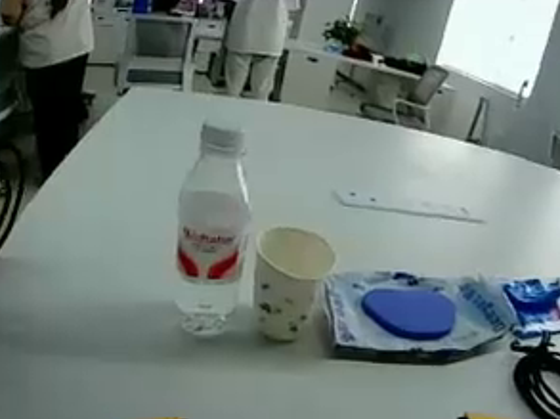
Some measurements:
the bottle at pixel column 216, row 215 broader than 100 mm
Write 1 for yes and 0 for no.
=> 0
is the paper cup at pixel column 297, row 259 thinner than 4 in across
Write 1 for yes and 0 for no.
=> 1
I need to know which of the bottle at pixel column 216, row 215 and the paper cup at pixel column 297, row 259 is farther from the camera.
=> The paper cup.
